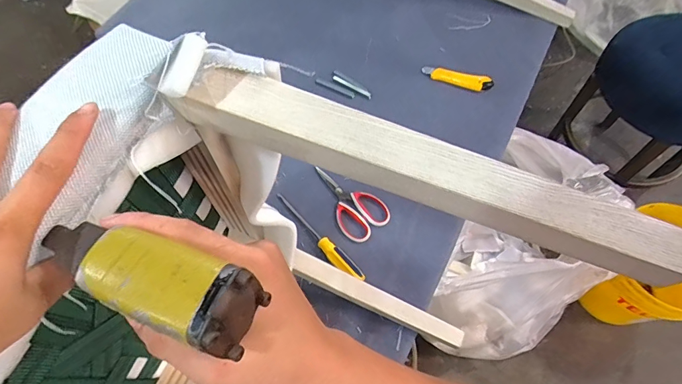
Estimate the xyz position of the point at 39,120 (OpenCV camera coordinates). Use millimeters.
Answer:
(-211, -50, 284)

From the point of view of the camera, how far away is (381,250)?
0.780 m

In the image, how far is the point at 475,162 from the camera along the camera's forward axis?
268mm

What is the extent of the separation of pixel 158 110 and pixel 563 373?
1447 mm

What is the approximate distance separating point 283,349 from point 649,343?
1.487 metres

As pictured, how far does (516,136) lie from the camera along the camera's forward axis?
96.3 centimetres

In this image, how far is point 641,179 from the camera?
1.320 metres

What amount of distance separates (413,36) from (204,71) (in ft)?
2.661

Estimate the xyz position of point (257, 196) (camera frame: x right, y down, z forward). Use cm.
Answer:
(-10.2, 0.5, 49.2)

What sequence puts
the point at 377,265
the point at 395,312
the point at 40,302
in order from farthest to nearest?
1. the point at 377,265
2. the point at 395,312
3. the point at 40,302

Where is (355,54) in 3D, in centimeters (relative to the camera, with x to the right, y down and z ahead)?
(4.0, -37.1, 109.4)

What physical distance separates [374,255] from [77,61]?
0.578m

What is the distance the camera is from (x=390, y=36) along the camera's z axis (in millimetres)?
1026

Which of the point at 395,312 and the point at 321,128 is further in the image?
the point at 395,312

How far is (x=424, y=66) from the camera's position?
3.225 ft

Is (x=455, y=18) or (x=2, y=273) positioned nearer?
(x=2, y=273)

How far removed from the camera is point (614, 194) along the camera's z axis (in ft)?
3.659

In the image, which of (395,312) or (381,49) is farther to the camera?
(381,49)

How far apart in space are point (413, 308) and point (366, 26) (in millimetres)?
738

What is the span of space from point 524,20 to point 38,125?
0.879 meters

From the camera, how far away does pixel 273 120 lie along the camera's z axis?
0.285 meters

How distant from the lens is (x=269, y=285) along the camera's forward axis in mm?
251

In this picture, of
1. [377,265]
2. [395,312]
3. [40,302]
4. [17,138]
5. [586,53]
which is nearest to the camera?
[40,302]
